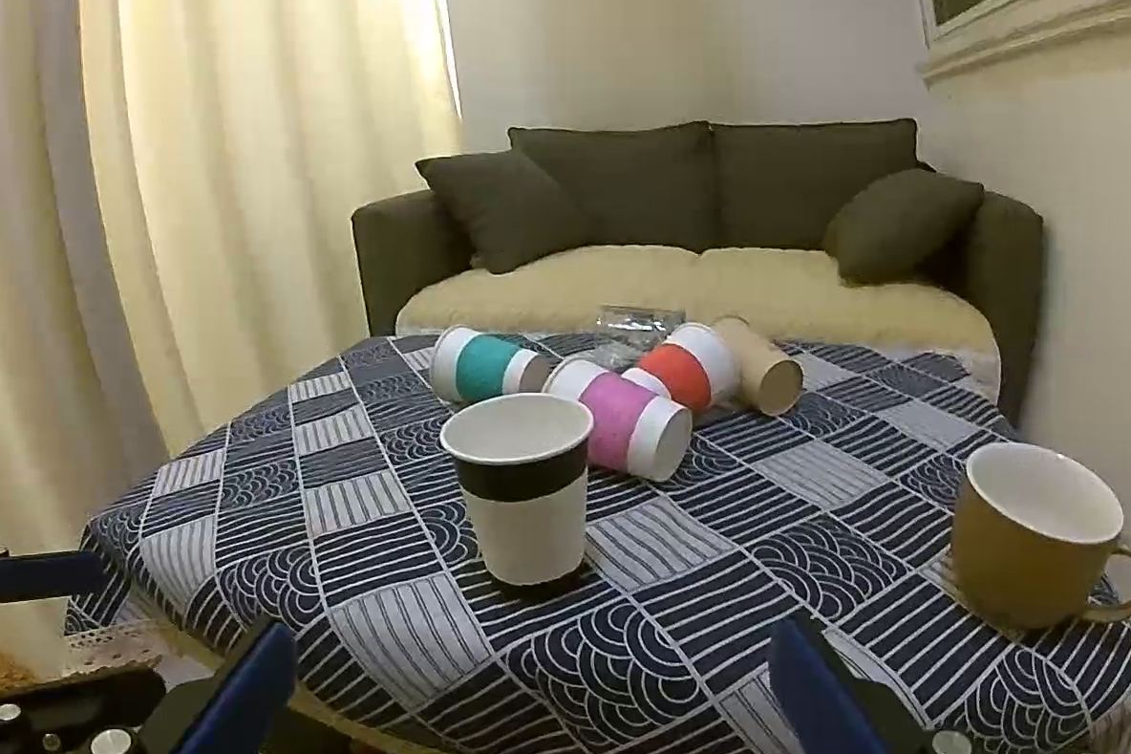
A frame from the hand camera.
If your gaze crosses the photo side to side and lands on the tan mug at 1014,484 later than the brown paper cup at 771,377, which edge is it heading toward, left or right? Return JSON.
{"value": "right"}
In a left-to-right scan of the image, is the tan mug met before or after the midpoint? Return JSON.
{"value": "after"}
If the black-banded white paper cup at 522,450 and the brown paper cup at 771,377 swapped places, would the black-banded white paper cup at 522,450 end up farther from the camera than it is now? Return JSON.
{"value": "yes"}
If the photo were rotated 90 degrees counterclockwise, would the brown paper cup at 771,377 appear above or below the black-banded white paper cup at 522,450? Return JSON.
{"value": "above"}
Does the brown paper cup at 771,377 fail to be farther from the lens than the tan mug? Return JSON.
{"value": "no"}
